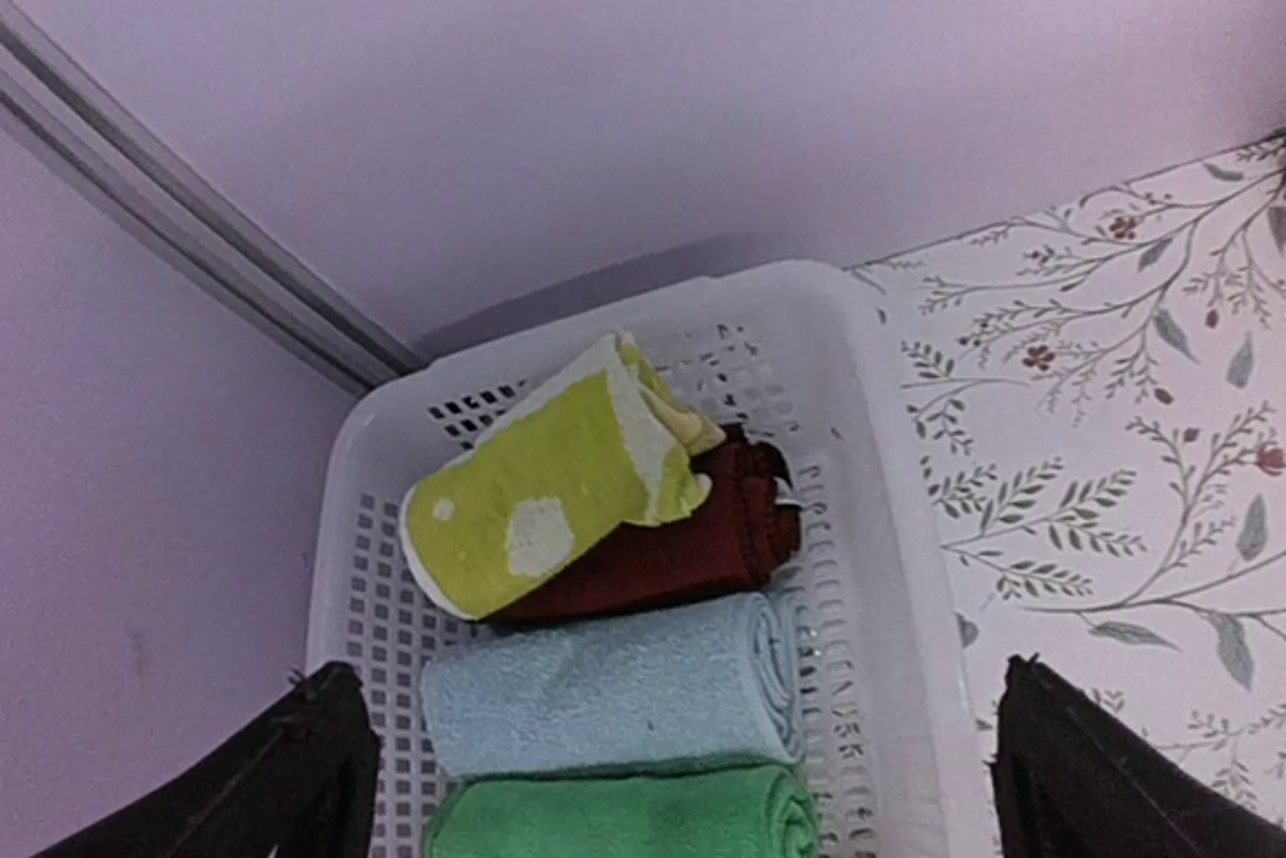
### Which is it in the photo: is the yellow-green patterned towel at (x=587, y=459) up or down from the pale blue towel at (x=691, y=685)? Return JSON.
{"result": "up"}

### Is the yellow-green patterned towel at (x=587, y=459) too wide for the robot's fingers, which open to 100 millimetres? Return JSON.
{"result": false}

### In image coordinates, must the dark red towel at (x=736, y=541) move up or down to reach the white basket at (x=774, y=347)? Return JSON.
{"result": "up"}

